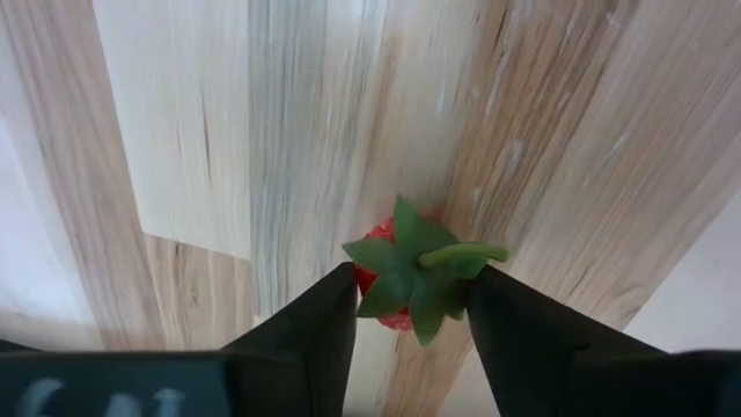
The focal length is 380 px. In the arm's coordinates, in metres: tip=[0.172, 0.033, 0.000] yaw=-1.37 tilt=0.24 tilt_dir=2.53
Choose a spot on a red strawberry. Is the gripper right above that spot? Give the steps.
Red strawberry: pixel (397, 322)
Where the gripper would land: (409, 278)
Gap right in the image ≈ -0.002 m
Gap up in the image ≈ -0.007 m
Image right, in the arm's axes = (cos(yaw), sin(yaw)) = (cos(-1.37), sin(-1.37)) = (0.199, -0.980)
Image up, in the arm's axes = (-sin(yaw), cos(yaw)) = (0.980, 0.199)
Move = gap right × image right + gap up × image up = -0.002 × (0.199, -0.980) + (-0.007) × (0.980, 0.199) = (-0.007, 0.001) m
New position = tip + move = (0.172, 0.033) + (-0.007, 0.001) = (0.165, 0.034) m
Distance to move = √((-0.007)² + 0.001²) = 0.007 m
Lined up (within 0.02 m)? 0.007 < 0.02, so yes
